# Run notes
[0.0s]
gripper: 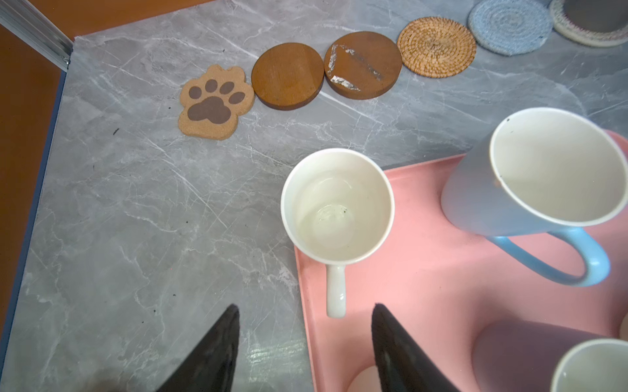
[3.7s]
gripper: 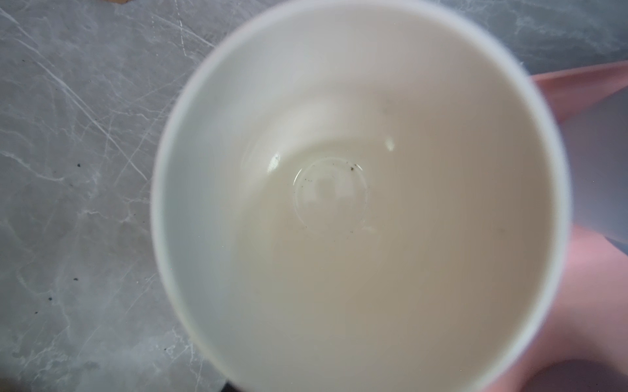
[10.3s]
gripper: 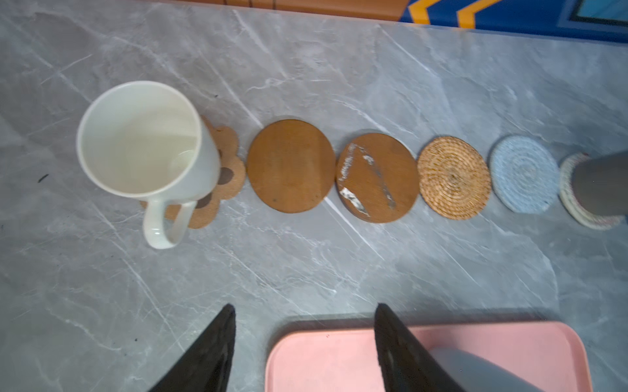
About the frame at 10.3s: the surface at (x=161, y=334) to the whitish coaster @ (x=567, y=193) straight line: 54.1 centimeters
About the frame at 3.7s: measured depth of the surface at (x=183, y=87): 15.7 centimeters
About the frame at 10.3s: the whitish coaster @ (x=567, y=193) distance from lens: 30.8 centimeters
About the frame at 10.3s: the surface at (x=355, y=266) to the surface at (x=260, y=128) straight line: 20.0 centimeters
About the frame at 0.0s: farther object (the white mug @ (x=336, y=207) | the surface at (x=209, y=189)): the surface at (x=209, y=189)
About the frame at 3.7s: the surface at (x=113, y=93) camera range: 16.1 centimeters
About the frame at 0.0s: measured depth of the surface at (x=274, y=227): 26.7 centimeters
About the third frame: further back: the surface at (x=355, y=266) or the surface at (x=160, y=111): the surface at (x=355, y=266)
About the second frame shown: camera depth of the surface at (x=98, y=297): 16.6 centimeters
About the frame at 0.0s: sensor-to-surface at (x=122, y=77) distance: 37.5 centimeters
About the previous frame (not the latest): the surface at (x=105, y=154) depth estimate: 16.3 centimeters
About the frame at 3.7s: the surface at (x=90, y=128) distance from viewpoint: 16.3 centimeters
